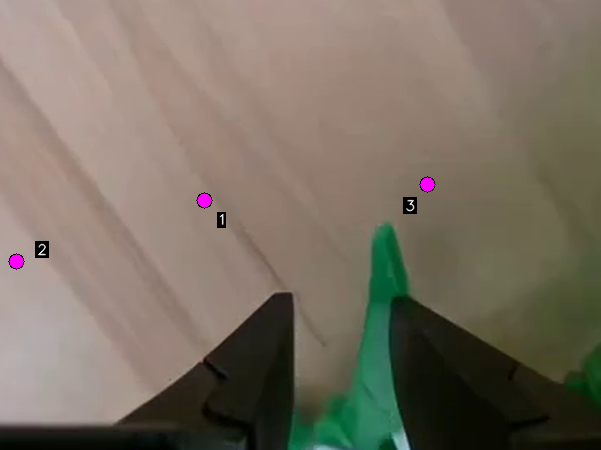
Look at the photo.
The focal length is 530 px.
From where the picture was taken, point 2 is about 14 cm away.
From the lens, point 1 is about 13 cm away.
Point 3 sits 12 cm from the camera.
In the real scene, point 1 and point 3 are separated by 5 cm, point to point.
